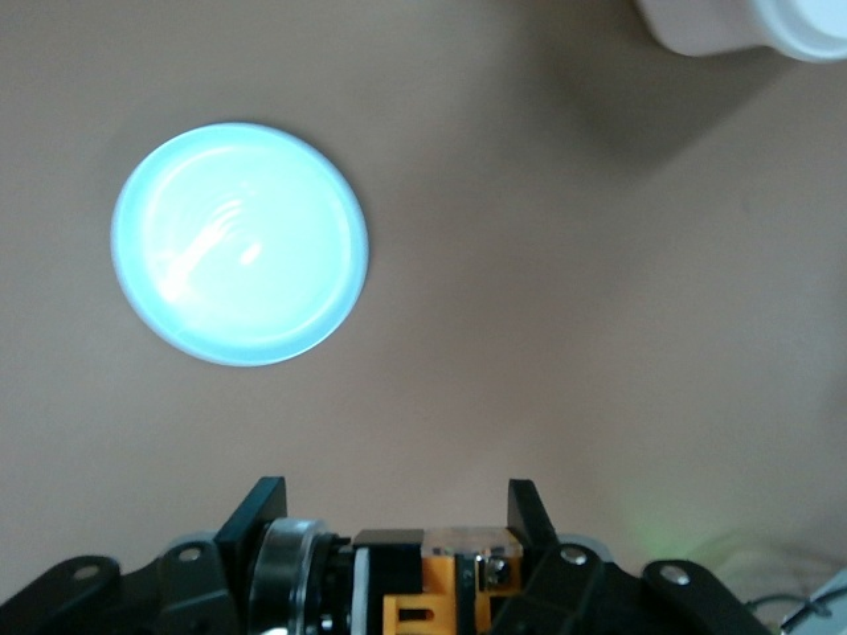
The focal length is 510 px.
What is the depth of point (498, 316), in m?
0.465
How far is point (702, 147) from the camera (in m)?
0.451
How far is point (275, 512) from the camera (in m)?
0.147
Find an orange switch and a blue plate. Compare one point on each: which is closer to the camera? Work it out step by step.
Orange switch: at (426, 586), depth ≈ 12.5 cm
Blue plate: at (238, 245), depth ≈ 40.2 cm
Comparison: 12.5 < 40.2
Answer: orange switch
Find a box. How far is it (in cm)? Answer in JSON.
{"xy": [740, 27], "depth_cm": 32.2}
